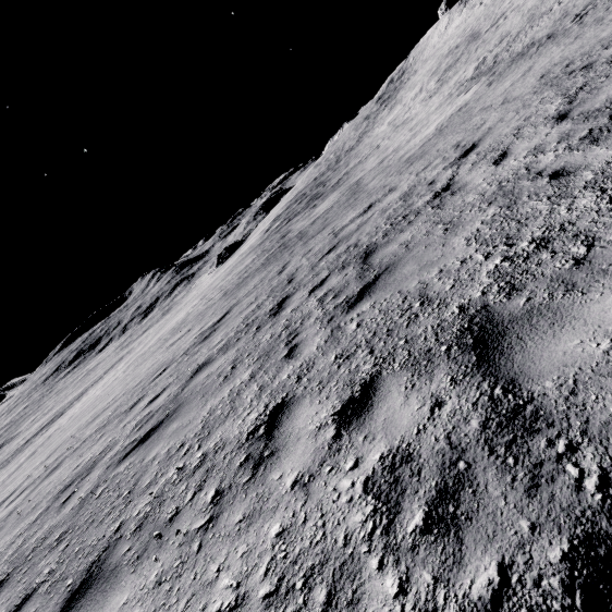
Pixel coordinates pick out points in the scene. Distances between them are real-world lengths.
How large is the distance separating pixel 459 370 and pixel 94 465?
20.6 feet

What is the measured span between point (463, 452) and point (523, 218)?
10.2 feet

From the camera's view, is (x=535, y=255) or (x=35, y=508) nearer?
(x=535, y=255)

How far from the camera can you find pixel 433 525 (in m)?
1.72

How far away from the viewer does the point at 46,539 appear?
4.60 m

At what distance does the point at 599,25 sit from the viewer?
32.2 ft

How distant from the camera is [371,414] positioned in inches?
107

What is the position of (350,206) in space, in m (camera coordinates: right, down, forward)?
(1.74, -3.85, 13.42)

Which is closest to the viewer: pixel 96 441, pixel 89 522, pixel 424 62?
pixel 89 522

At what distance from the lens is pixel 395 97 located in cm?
5302

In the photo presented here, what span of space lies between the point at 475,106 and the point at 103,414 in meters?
16.4

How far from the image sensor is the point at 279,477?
278 cm

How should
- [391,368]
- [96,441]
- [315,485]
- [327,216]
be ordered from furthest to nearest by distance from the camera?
[327,216], [96,441], [391,368], [315,485]

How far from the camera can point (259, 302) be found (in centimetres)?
899

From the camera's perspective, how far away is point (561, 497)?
1473 millimetres

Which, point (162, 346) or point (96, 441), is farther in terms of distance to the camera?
point (162, 346)

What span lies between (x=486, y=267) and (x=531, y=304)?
96cm

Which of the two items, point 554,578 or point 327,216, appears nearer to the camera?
point 554,578

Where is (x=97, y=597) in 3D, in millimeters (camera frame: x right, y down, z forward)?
(-1716, 2408, 2950)

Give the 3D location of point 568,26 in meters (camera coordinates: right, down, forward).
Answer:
(10.06, -10.66, 12.92)

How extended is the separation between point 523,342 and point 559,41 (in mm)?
15400

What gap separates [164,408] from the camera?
246 inches

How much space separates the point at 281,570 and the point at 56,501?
5463 millimetres
